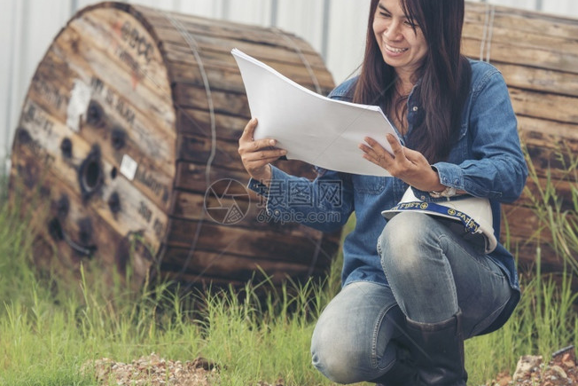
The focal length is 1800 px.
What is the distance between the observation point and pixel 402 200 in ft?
15.8

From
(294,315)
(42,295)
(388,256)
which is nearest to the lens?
(388,256)

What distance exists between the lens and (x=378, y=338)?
4817mm

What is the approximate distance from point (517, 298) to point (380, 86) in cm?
72

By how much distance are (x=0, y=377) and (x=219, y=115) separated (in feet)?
7.96

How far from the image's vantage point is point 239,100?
24.5ft

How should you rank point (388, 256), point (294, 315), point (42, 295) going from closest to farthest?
point (388, 256), point (294, 315), point (42, 295)

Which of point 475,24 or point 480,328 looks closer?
point 480,328

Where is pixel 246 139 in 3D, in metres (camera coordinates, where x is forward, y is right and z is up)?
(4.74, -0.11, 0.14)

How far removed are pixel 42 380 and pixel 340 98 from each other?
1.26 meters

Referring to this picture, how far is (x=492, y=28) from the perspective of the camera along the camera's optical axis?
7734mm

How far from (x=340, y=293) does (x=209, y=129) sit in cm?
223

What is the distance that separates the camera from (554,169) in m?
7.29

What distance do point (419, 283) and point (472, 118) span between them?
1.89 ft

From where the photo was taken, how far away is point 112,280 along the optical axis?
781cm

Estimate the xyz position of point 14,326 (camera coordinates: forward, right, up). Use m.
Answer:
(6.20, -0.95, -0.46)

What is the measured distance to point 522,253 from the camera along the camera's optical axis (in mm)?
7215

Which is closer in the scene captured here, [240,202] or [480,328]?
[480,328]

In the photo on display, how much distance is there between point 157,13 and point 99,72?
1.79 feet

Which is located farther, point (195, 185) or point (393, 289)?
point (195, 185)

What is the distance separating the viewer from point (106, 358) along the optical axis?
5.99m

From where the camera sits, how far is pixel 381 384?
206 inches

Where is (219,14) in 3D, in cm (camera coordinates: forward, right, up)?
(1114, -43, 111)
